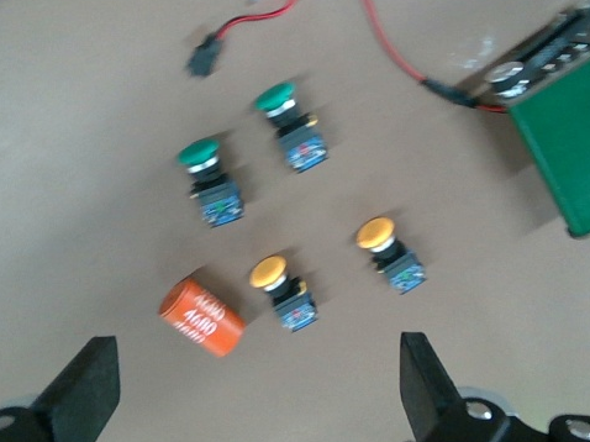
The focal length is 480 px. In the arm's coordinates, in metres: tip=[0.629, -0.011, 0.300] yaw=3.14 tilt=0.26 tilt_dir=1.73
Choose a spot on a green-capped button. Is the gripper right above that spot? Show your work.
Green-capped button: at (277, 96)
Going straight down, the gripper lands at: (266, 120)
Gap right in the image: about 0.010 m
Gap up in the image: about 0.028 m
Image right, in the arm's axes = (cos(yaw), sin(yaw)) = (cos(3.14), sin(3.14)) = (-1.000, 0.002)
Image up, in the arm's axes = (-sin(yaw), cos(yaw)) = (-0.002, -1.000)
Move = gap right * image right + gap up * image up = 0.010 * (-1.000, 0.002) + 0.028 * (-0.002, -1.000) = (-0.010, -0.028) m
Target = tip + move = (0.629, -0.011) + (-0.010, -0.028) = (0.619, -0.039) m
Length of the move = sqrt((-0.010)^2 + (-0.028)^2) = 0.030 m
Lined up (within 0.02 m)? 0.030 >= 0.02, so no
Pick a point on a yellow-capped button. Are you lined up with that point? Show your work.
Yellow-capped button: at (270, 269)
Going straight down, the gripper lands at: (266, 120)
Gap right in the image: about -0.001 m
Gap up in the image: about -0.149 m
Image right, in the arm's axes = (cos(yaw), sin(yaw)) = (cos(3.14), sin(3.14)) = (-1.000, 0.002)
Image up, in the arm's axes = (-sin(yaw), cos(yaw)) = (-0.002, -1.000)
Move = gap right * image right + gap up * image up = -0.001 * (-1.000, 0.002) + (-0.149) * (-0.002, -1.000) = (0.001, 0.149) m
Target = tip + move = (0.629, -0.011) + (0.001, 0.149) = (0.630, 0.138) m
Length of the move = sqrt(0.001^2 + 0.149^2) = 0.149 m
Lined up (within 0.02 m)? 0.149 >= 0.02, so no
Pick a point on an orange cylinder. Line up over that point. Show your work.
Orange cylinder: at (191, 308)
Going straight down, the gripper lands at: (266, 120)
Gap right in the image: about -0.081 m
Gap up in the image: about -0.179 m
Image right, in the arm's axes = (cos(yaw), sin(yaw)) = (cos(3.14), sin(3.14)) = (-1.000, 0.002)
Image up, in the arm's axes = (-sin(yaw), cos(yaw)) = (-0.002, -1.000)
Move = gap right * image right + gap up * image up = -0.081 * (-1.000, 0.002) + (-0.179) * (-0.002, -1.000) = (0.081, 0.179) m
Target = tip + move = (0.629, -0.011) + (0.081, 0.179) = (0.710, 0.168) m
Length of the move = sqrt(0.081^2 + 0.179^2) = 0.196 m
Already lined up (within 0.02 m)? 0.196 >= 0.02, so no
